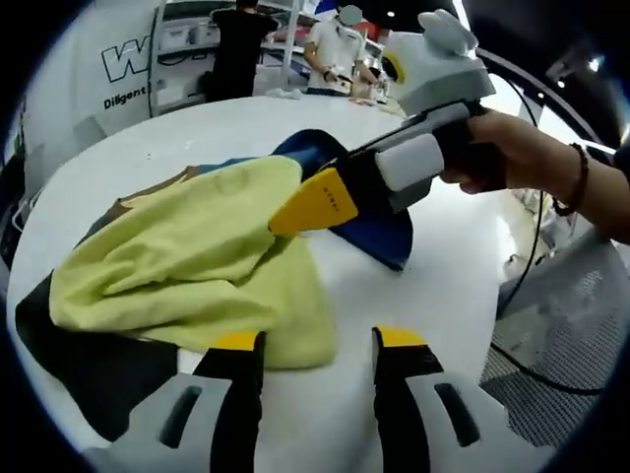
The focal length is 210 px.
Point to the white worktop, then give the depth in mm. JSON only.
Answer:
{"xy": [433, 286], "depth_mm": 172}

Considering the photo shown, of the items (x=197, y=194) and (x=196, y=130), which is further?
(x=196, y=130)

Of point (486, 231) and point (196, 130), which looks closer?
point (486, 231)

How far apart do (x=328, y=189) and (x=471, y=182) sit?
11.0cm

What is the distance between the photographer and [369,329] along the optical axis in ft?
0.445

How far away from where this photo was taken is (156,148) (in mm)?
321

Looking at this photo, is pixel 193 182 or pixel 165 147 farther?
pixel 165 147

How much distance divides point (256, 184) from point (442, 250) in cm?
21.5

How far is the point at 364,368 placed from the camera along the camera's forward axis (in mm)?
115

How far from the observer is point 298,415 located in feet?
0.287

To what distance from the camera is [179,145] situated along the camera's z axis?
1.089 feet

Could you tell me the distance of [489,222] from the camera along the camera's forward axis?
0.956ft

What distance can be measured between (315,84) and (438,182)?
136.2 cm

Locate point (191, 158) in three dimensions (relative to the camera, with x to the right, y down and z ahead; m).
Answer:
(-0.220, -0.134, 0.291)

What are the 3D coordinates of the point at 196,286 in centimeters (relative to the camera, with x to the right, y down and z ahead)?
(-8.9, 3.6, 12.9)

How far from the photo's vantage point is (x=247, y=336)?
0.317 ft

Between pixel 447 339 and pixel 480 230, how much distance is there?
0.224m

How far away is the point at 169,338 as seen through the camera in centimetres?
10.1
